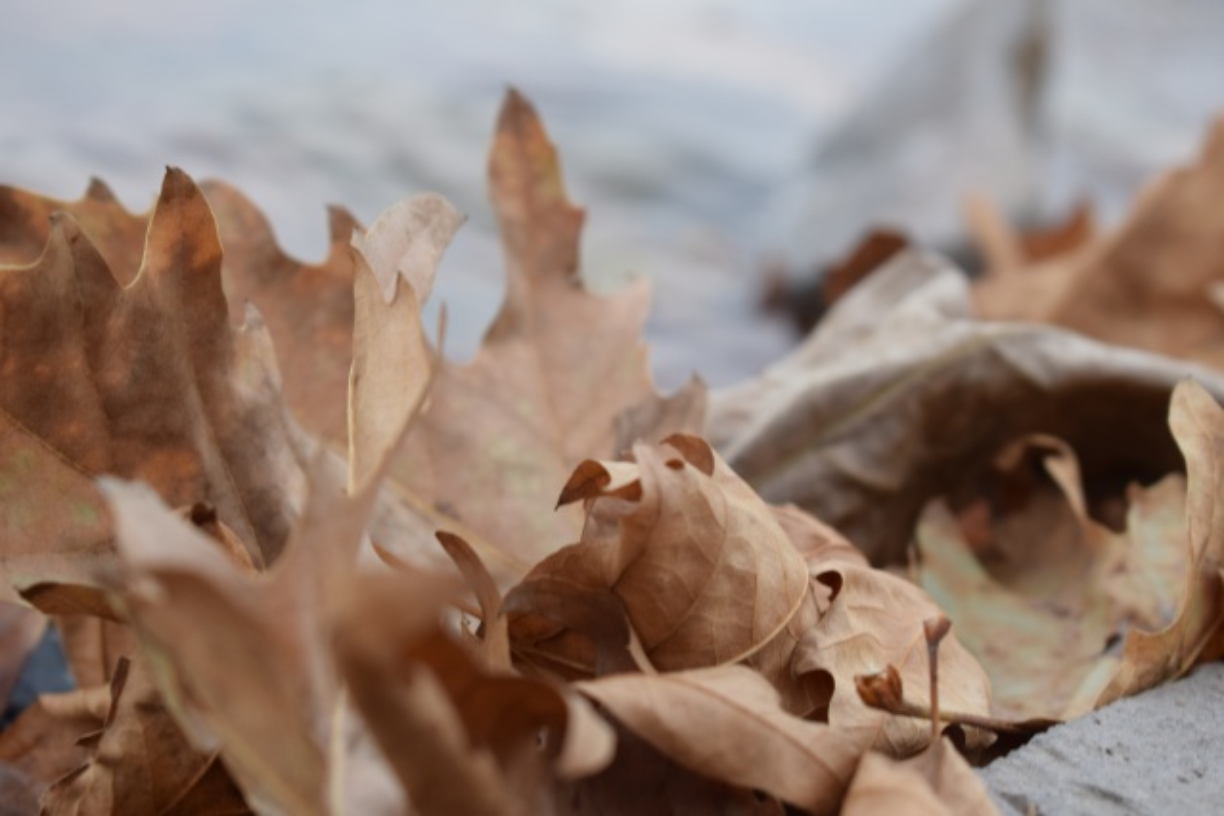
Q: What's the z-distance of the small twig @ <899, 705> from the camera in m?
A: 0.463
